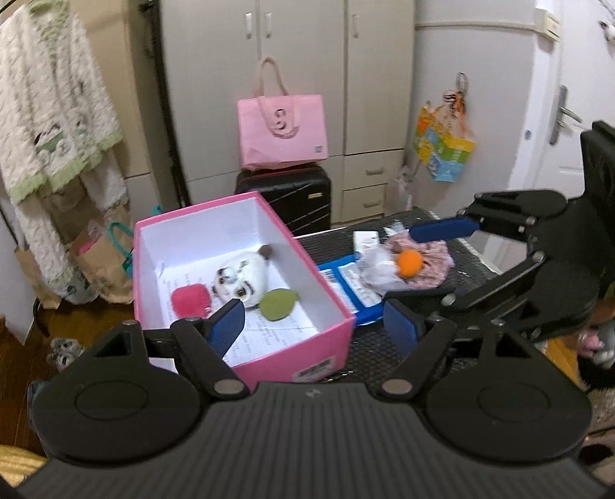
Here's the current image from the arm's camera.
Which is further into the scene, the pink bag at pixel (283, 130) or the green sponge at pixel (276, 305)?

The pink bag.

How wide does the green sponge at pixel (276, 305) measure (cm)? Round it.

~4 cm.

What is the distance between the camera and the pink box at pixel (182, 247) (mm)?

~439 mm.

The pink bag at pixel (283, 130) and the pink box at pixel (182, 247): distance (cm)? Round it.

~68 cm.

